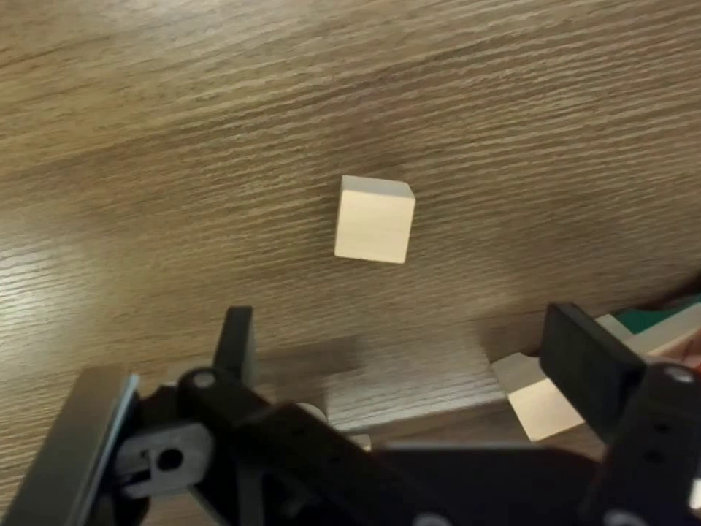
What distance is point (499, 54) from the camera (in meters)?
0.23

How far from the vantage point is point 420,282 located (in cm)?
26.7

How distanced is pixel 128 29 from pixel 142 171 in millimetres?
62

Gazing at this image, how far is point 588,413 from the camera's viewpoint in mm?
142

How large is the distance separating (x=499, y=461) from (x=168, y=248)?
208mm

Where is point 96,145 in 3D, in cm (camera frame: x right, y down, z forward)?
(-12.0, -5.6, 24.5)

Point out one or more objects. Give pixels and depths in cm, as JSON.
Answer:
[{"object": "wooden block", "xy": [374, 226], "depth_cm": 22.6}, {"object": "counter", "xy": [149, 183], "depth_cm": 25.1}]

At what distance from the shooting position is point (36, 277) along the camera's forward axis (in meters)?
0.27

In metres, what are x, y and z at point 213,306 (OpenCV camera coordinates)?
(-0.071, 0.022, 0.271)

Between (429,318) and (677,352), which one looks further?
(429,318)

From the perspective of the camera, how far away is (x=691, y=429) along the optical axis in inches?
3.78

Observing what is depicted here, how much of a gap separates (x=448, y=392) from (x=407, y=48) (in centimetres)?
17.2

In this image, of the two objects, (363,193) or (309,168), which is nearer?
(363,193)

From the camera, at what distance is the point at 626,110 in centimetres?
24.1

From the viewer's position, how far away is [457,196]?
0.829ft

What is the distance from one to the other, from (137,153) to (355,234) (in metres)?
0.11

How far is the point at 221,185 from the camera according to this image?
25.1cm
